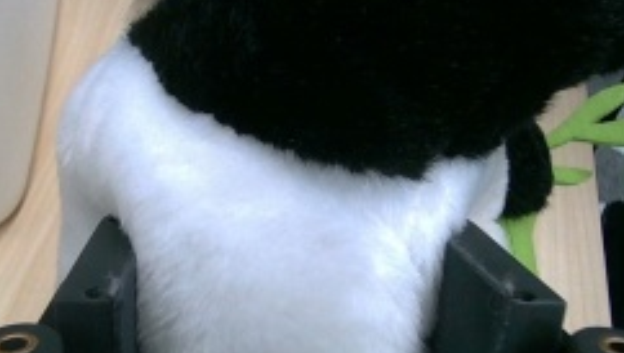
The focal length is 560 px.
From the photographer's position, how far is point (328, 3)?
0.075m

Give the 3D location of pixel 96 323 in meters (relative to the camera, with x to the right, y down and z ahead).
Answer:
(-0.027, 0.018, 0.066)

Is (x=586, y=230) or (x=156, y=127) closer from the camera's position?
(x=156, y=127)

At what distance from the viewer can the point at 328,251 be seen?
0.083m

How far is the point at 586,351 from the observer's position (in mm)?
69

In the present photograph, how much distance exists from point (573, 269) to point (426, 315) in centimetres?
24.7

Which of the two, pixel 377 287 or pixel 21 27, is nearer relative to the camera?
pixel 377 287

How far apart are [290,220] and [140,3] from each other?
1.180 feet

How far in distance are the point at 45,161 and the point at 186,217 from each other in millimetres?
268

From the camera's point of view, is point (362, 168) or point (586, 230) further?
point (586, 230)

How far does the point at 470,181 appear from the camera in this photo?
0.094 meters

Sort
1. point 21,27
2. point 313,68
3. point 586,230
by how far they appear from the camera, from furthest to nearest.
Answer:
point 586,230
point 21,27
point 313,68

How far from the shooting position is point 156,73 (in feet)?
0.293

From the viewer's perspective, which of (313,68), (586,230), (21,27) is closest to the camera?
(313,68)

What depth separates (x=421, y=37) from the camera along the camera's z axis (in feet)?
0.241

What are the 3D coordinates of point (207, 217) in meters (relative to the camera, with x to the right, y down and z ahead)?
(-0.016, 0.006, 0.081)

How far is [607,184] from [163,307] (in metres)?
1.259

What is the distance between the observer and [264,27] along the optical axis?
0.257 feet

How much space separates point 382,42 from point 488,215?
1.82 inches

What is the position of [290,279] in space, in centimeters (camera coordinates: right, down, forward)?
(-0.3, 1.5, 8.0)

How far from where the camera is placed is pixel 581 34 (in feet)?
0.236

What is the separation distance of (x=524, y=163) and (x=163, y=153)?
8.1cm

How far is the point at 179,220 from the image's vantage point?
8.1 centimetres
